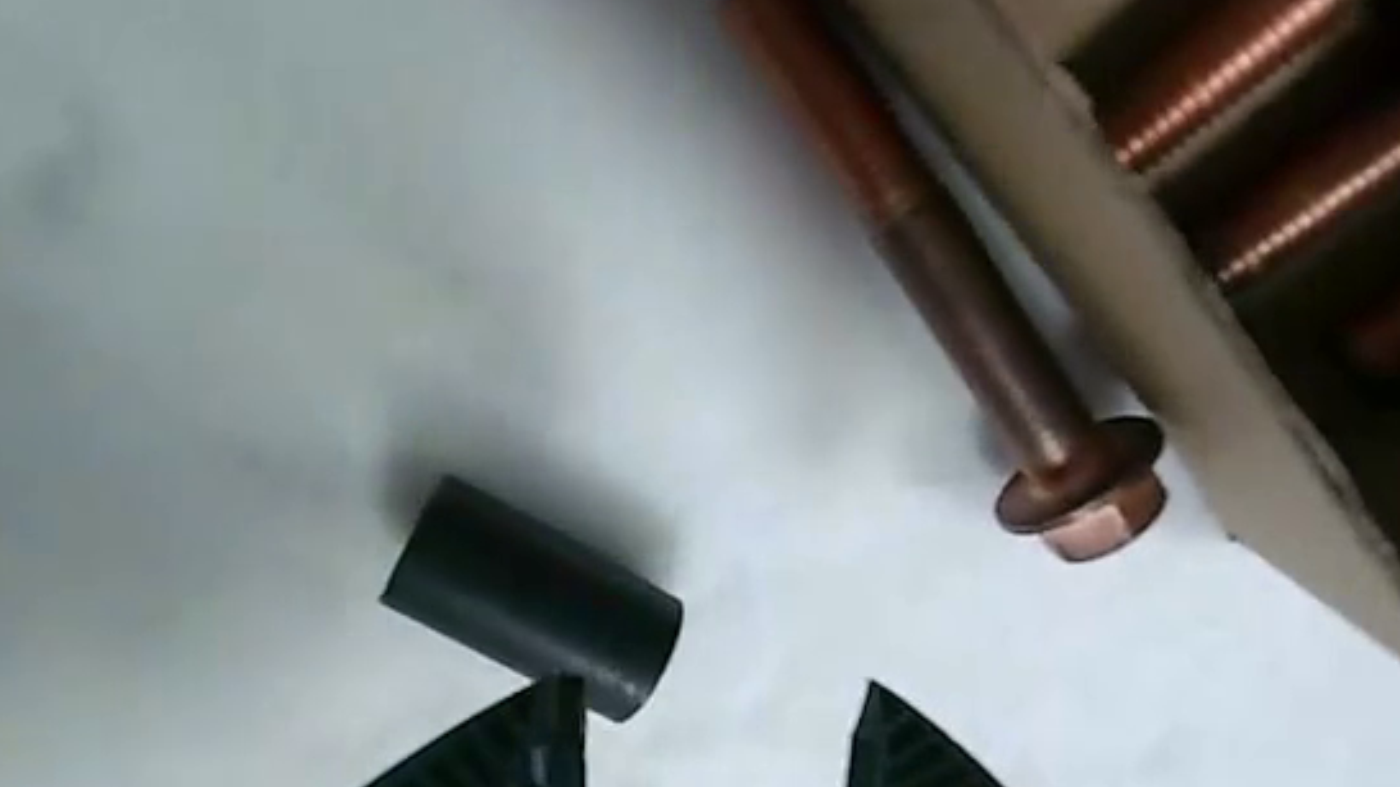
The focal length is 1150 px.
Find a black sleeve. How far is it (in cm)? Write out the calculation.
Location: (532, 598)
Edges: (411, 537), (668, 665)
Apparent size = sqrt((668 - 411)^2 + (665 - 537)^2) = 287 px
Physical size ≈ 3.3 cm
Distance from the camera = focal length * physical size / apparent size = 1150 * 3.3 / 287 = 13.2 cm
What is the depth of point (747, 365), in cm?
13.8
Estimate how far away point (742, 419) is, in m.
0.14
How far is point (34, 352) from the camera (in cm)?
13.7
